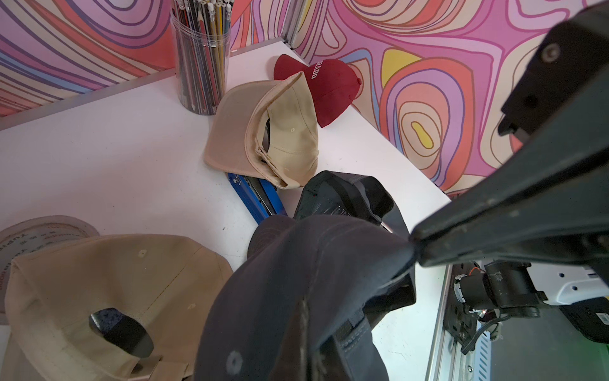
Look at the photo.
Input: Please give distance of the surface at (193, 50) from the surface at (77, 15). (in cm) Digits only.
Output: 16.1
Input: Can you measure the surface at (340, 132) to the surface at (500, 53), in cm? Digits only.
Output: 37.0
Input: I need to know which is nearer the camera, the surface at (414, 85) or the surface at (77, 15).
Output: surface at (77, 15)
